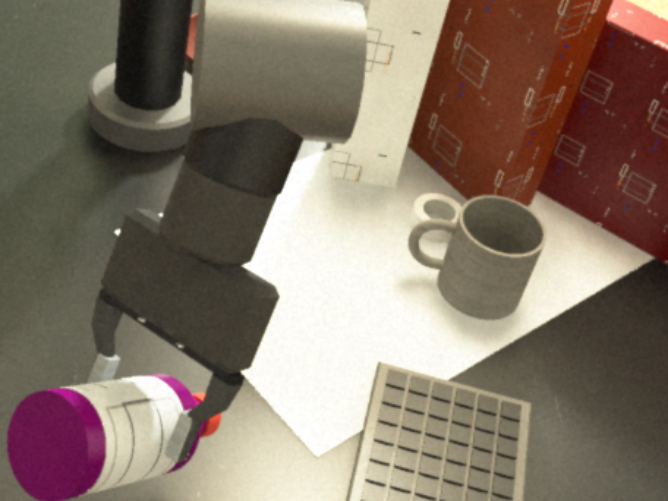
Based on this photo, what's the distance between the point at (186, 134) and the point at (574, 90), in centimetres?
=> 36.9cm
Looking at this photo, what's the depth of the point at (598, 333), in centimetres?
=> 101.2cm
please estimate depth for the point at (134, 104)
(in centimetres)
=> 106.3cm
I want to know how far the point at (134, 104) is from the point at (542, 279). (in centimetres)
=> 41.9cm
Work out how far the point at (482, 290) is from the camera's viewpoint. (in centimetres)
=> 97.2cm
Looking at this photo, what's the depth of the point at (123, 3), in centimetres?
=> 100.4cm
